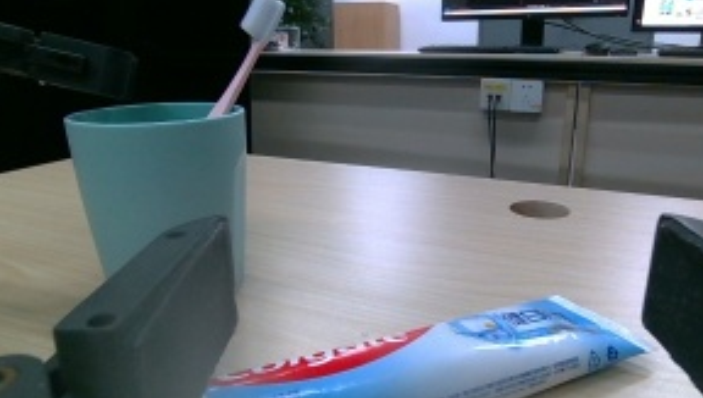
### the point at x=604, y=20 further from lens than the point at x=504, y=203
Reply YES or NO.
YES

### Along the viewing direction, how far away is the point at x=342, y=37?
roughly 2.30 metres

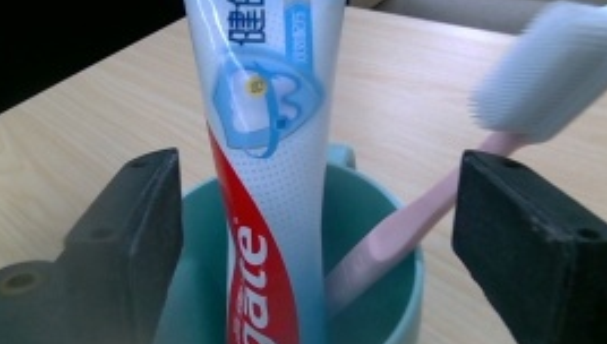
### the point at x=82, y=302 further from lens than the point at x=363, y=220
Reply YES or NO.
NO

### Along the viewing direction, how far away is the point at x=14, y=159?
roughly 0.38 metres

